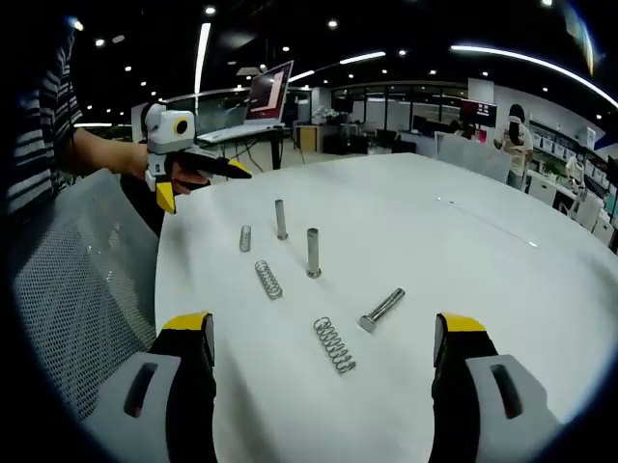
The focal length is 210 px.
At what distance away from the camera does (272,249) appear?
27.1 cm

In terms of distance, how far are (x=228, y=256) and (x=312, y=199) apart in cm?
22.4

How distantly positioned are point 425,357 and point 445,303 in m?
0.071

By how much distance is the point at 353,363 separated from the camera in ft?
0.435

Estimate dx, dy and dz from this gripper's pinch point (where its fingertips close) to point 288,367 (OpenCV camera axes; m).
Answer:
(-0.026, 0.045, 0.005)

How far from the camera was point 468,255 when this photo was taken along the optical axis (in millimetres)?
238

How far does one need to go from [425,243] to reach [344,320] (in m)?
0.179

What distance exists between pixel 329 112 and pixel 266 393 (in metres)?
5.438

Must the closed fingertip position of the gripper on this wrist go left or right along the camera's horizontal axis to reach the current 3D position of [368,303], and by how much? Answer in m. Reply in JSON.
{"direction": "right", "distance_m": 0.046}

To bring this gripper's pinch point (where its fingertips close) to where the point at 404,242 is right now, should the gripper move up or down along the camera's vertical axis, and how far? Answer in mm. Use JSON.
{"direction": "up", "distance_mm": 43}

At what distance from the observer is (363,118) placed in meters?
4.919

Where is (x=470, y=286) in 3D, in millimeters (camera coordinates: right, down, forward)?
(184, 69, 186)

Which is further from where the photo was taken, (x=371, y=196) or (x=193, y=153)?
(x=371, y=196)

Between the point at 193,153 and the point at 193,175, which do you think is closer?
the point at 193,153

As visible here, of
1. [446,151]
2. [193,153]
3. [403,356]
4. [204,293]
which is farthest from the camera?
[446,151]

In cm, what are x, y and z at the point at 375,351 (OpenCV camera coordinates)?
(4.7, 9.9, 14.0)

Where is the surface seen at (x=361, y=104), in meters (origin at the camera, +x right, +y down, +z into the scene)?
(1.235, -3.443, 4.795)

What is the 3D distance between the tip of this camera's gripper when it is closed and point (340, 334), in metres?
0.046

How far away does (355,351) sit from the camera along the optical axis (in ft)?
0.466

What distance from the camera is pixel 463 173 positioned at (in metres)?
0.709

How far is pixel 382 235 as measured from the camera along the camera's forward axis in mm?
294

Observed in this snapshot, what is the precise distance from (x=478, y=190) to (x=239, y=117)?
539.8 cm

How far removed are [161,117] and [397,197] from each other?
18.54 inches

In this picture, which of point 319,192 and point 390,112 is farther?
point 390,112

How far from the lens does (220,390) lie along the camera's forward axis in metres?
0.107

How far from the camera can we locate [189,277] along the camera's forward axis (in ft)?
0.716

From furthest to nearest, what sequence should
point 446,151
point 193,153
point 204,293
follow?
1. point 446,151
2. point 193,153
3. point 204,293
